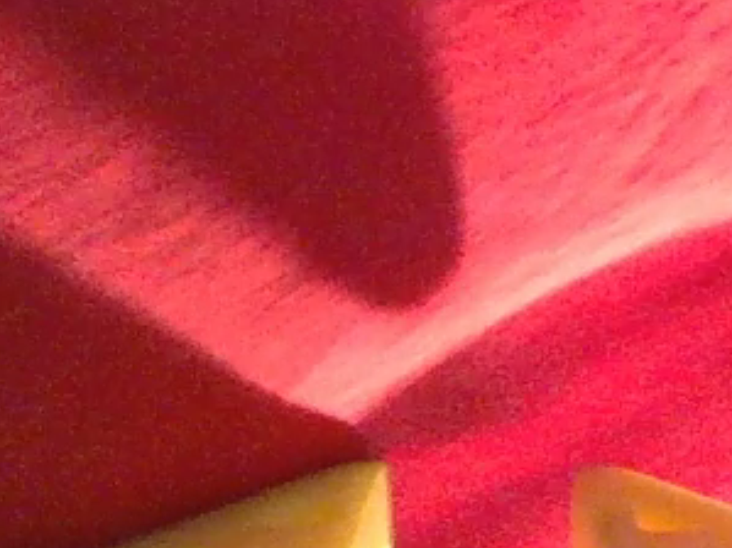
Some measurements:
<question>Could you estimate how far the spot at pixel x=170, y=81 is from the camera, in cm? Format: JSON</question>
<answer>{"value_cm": 7}</answer>
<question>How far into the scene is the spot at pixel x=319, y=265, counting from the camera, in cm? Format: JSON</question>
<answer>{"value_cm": 8}</answer>
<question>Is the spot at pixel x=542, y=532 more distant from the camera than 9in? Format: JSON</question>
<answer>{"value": false}</answer>
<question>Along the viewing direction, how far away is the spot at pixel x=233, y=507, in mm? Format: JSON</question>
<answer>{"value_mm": 85}</answer>
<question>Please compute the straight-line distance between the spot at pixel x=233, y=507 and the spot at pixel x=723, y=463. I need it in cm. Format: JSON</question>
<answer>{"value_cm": 7}</answer>
